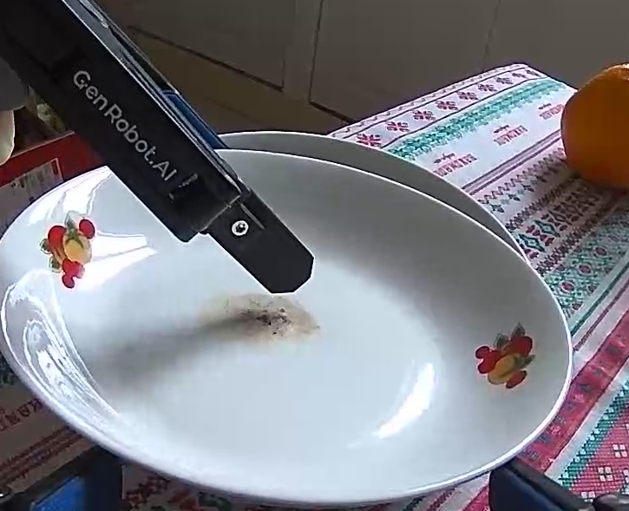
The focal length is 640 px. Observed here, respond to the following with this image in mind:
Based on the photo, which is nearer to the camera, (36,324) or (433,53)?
(36,324)

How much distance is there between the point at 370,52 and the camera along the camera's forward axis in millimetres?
1262

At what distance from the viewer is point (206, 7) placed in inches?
58.74

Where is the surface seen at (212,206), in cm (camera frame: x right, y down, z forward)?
(-2.5, -1.2, 15.8)

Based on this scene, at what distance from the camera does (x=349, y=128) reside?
0.395 metres

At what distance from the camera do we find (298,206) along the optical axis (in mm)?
233

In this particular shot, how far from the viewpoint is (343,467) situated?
5.91 inches

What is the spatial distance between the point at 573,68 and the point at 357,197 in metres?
0.931

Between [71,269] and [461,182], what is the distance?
24.3 cm

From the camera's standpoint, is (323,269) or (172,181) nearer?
(172,181)

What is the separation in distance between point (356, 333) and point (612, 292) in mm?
176

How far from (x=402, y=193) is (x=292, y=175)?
4.0 cm

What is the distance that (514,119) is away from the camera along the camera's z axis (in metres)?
0.436

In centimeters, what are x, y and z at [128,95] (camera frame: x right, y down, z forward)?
(-4.2, -3.7, 14.1)

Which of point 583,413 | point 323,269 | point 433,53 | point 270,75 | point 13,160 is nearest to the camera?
point 323,269

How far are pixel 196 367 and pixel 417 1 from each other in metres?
1.110

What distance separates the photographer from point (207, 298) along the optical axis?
200mm

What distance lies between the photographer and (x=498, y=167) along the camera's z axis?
38.7 cm

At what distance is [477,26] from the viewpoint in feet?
3.563

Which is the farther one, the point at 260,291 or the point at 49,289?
the point at 260,291

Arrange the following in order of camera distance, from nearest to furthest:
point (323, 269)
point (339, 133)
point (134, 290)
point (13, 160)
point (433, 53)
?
point (134, 290)
point (323, 269)
point (339, 133)
point (13, 160)
point (433, 53)

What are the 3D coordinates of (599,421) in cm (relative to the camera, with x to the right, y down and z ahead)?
(11.7, 6.6, 24.1)

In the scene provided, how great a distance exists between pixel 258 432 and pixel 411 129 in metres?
0.282
